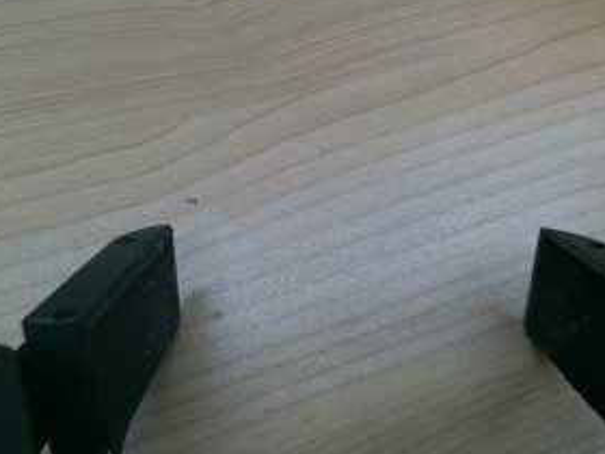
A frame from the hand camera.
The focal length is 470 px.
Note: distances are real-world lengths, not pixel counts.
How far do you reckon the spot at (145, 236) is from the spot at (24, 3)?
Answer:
approximately 0.122 metres
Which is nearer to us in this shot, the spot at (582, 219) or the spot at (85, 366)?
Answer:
the spot at (85, 366)
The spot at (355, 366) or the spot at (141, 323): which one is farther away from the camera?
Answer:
the spot at (355, 366)
